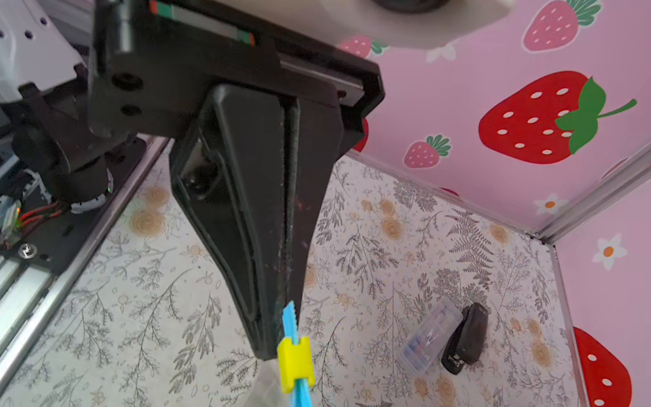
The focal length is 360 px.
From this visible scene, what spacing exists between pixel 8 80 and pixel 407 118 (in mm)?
532

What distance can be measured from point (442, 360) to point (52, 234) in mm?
494

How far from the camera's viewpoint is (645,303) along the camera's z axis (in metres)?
0.532

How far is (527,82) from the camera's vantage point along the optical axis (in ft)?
1.899

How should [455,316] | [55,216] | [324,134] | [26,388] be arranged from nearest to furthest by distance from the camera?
[324,134], [26,388], [55,216], [455,316]

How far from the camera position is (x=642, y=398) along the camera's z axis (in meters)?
0.483

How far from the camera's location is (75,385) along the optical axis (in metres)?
0.346

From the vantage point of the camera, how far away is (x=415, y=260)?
1.887 ft

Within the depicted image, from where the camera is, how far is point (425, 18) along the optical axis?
8.5cm

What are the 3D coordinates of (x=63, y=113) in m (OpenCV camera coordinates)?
(-0.231, -0.072, 0.347)

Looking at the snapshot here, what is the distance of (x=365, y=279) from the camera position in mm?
524

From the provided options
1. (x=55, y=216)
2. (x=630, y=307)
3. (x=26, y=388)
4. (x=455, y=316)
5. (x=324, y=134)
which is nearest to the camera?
(x=324, y=134)

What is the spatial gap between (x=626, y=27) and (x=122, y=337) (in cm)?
72.9

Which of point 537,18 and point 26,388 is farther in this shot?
point 537,18

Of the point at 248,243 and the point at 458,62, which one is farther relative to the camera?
the point at 458,62

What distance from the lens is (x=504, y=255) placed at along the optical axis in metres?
0.655

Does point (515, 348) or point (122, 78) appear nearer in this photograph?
point (122, 78)

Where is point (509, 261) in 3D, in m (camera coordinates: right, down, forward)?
(0.341, 0.101, 0.650)

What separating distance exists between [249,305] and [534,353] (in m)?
0.589

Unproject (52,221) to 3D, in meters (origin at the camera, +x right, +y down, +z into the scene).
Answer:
(-0.299, 0.021, 0.418)

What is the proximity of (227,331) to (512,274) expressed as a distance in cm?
50.1

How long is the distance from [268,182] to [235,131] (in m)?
0.017

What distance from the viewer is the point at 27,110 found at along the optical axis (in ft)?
1.073
